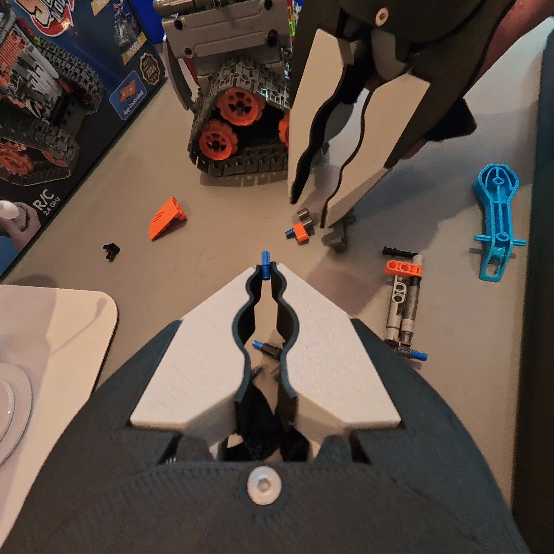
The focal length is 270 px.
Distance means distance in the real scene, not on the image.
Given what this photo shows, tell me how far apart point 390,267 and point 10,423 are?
0.985 ft

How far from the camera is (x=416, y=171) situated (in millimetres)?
245

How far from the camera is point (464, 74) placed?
5.10 inches

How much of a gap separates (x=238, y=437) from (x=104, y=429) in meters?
0.130

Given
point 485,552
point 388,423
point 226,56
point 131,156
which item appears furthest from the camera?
point 131,156

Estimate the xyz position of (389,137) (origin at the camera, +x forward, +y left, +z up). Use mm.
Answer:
(156, -60, 74)

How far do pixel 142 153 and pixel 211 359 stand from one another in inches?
12.62

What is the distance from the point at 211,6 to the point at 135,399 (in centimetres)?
24.7

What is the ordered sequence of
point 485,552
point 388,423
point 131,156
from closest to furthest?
point 485,552
point 388,423
point 131,156

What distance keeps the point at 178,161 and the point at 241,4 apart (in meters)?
0.147

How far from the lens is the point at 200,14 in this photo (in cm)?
19.8

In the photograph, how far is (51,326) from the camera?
22.9 centimetres

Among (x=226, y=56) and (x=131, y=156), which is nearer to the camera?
(x=226, y=56)

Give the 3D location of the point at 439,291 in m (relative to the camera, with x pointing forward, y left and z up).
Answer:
(0.196, -0.113, -0.011)

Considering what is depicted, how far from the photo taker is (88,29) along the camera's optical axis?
0.281 metres

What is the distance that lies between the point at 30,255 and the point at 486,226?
409mm

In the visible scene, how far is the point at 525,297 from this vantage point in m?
0.185

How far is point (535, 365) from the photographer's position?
0.158 meters

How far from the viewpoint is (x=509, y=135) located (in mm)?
246

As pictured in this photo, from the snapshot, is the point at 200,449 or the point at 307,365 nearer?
the point at 200,449

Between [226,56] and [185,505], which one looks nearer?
[185,505]

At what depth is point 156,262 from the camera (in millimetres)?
246

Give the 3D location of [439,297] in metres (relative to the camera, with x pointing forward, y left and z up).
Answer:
(0.194, -0.112, -0.016)
